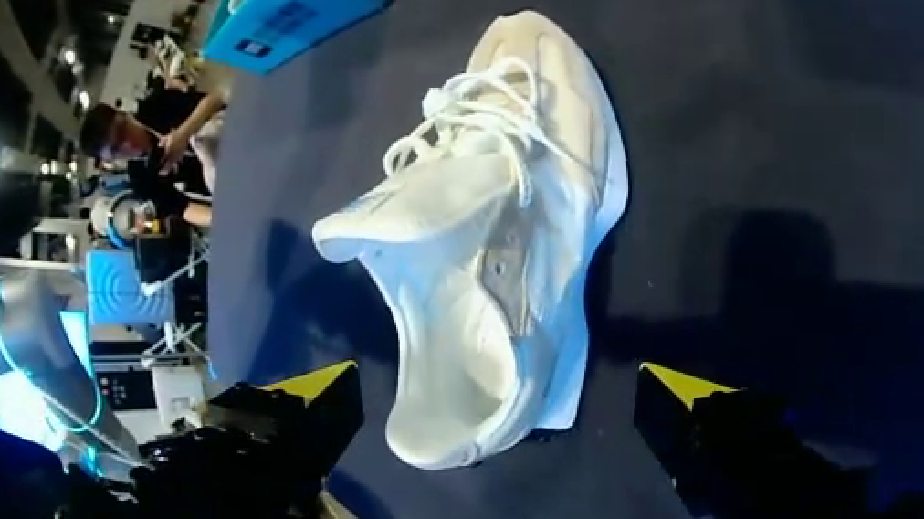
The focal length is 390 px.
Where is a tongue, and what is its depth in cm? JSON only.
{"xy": [435, 196], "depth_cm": 14.0}
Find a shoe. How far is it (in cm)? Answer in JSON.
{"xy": [488, 218], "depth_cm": 15.3}
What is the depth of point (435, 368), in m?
0.211
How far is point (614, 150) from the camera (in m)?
0.224
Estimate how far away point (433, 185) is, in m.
0.146
